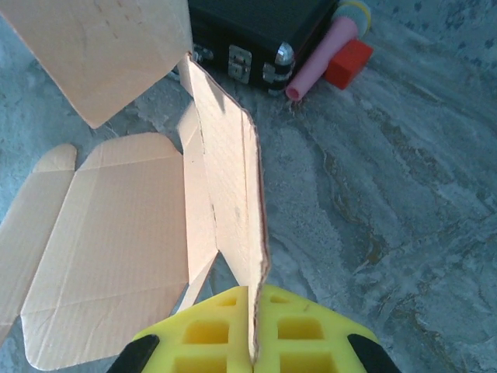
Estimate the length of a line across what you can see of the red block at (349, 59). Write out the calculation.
True size ≈ 6.6 cm
Edge pixels: (330, 83), (364, 43)
Size in pixels = sqrt((364 - 330)^2 + (83 - 43)^2) = 52 px
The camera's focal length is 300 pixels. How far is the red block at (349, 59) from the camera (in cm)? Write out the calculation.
Depth = focal length * true size / size in pixels = 300 * 6.6 / 52 = 38.1 cm
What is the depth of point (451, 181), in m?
0.326
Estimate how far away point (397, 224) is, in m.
0.293
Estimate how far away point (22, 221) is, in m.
0.255
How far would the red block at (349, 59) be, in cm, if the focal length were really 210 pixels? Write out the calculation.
Depth = focal length * true size / size in pixels = 210 * 6.6 / 52 = 26.7 cm
